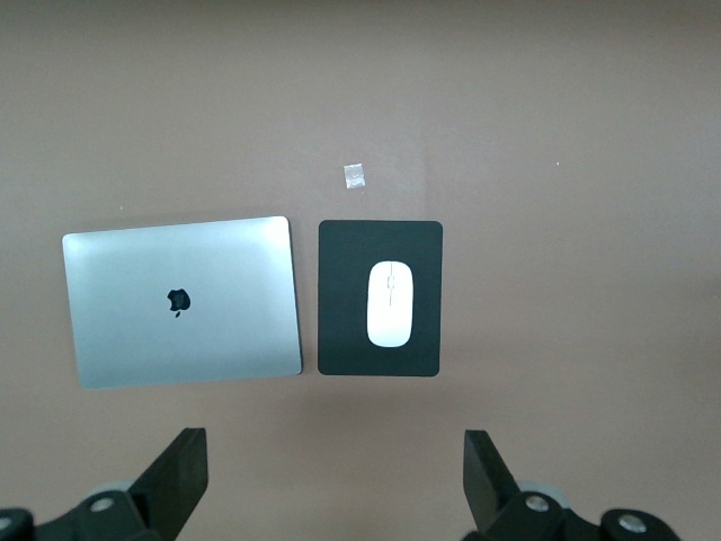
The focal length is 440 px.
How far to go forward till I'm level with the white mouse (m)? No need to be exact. Roughly 0.42 m
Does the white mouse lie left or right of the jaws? Right
